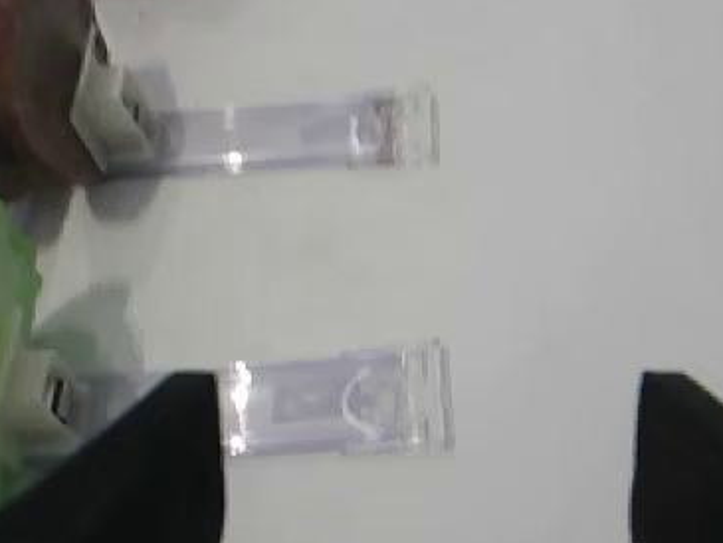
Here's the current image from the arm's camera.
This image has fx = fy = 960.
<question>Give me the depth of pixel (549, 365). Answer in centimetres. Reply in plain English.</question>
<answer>From where the picture was taken, pixel (549, 365) is about 34.0 cm away.</answer>
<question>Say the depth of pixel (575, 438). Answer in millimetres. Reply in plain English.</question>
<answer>Pixel (575, 438) appears at a camera distance of 324 mm.</answer>
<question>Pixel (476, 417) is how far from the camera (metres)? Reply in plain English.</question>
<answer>Along the camera's viewing axis, pixel (476, 417) is 0.333 m out.</answer>
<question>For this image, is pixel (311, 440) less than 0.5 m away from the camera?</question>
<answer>yep</answer>
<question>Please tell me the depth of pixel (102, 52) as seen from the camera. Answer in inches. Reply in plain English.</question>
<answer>The camera sees pixel (102, 52) at a depth of 16.1 in.</answer>
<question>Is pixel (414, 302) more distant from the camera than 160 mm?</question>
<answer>yep</answer>
